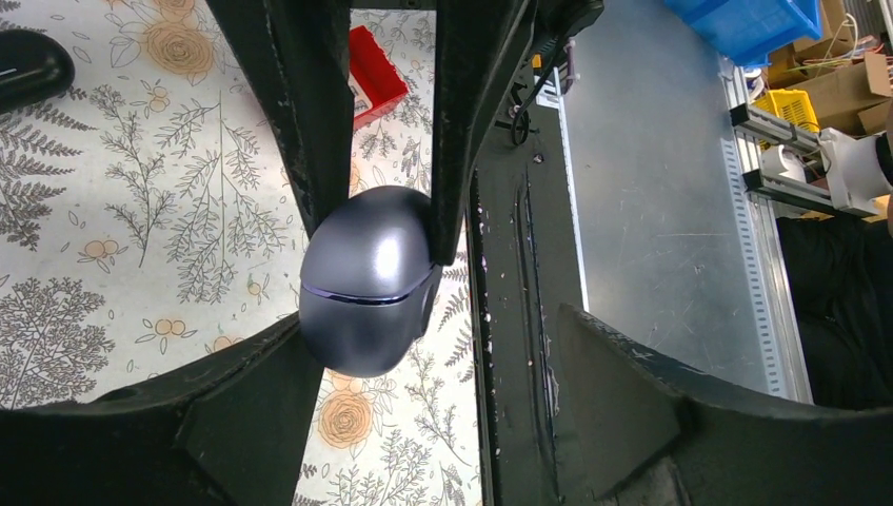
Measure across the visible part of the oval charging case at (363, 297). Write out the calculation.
True size: about 5.0 cm
Edge pixels: (343, 373), (394, 185)
Size in the image = sqrt((394 - 343)^2 + (373 - 185)^2) = 195 px
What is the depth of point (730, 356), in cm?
58.7
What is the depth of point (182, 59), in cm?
32.0
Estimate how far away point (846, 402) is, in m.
0.737
